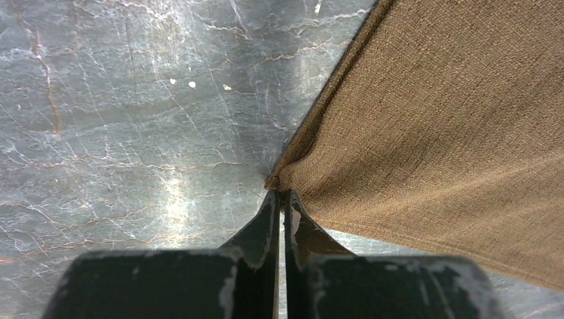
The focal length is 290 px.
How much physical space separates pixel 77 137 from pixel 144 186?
0.037 meters

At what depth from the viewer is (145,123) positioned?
12.3cm

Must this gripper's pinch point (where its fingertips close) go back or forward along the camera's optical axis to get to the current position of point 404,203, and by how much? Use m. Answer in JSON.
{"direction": "forward", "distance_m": 0.020}

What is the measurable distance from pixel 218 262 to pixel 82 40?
107mm

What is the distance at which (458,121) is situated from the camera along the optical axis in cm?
13.7

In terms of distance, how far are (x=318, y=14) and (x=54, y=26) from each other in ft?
0.298

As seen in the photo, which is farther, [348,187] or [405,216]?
[405,216]

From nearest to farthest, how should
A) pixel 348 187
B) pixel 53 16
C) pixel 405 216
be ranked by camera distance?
pixel 53 16 < pixel 348 187 < pixel 405 216

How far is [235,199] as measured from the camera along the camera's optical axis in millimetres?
157

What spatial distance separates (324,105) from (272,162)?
0.039 metres

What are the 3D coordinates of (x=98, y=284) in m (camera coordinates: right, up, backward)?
(-0.021, -0.014, -0.031)

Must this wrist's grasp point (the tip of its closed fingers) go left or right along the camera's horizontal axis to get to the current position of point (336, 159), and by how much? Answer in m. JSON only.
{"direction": "right", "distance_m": 0.027}

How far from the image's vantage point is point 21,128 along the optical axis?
118mm

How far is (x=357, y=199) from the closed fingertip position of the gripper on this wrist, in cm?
4.3

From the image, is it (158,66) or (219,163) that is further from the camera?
(219,163)

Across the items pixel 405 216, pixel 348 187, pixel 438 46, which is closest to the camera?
pixel 438 46

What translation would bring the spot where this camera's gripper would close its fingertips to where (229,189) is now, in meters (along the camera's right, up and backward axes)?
(-0.028, 0.003, -0.003)

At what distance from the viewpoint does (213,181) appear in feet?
0.483

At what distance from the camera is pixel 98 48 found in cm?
10.2

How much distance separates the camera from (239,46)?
10.7 centimetres

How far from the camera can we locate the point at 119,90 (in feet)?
0.369

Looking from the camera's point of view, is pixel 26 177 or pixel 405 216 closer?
pixel 26 177

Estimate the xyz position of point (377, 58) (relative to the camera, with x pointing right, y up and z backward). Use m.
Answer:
(0.037, 0.041, -0.116)

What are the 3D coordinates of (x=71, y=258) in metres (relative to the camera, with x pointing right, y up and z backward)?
(-0.131, -0.059, -0.173)

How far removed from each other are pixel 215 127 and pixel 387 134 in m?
0.081

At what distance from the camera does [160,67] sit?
0.109 m

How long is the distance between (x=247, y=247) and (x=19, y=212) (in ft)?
0.472
